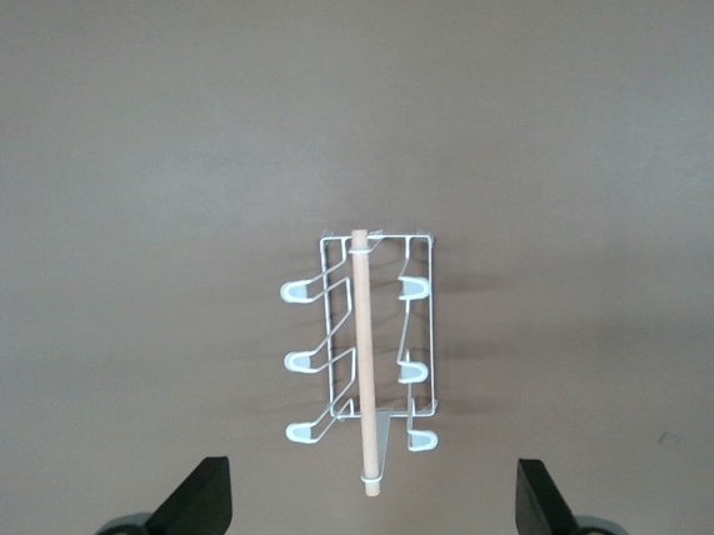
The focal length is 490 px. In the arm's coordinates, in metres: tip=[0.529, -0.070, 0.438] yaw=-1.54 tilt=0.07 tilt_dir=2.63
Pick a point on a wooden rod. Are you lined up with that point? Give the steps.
Wooden rod: pixel (359, 236)
Going straight down, the gripper lands at: (408, 303)
Error right in the image ≈ -0.035 m
Error up in the image ≈ 0.083 m
Image right, in the arm's axes = (cos(yaw), sin(yaw)) = (cos(-1.54), sin(-1.54)) = (0.031, -1.000)
Image up, in the arm's axes = (-sin(yaw), cos(yaw)) = (1.000, 0.031)
Move = error right · image right + error up · image up = -0.035 · (0.031, -1.000) + 0.083 · (1.000, 0.031) = (0.082, 0.038) m
Target = tip + move = (0.529, -0.070) + (0.082, 0.038) = (0.611, -0.032) m
Length of the move = √(0.082² + 0.038²) = 0.090 m
Lined up (within 0.02 m)? 0.090 ≥ 0.02, so no
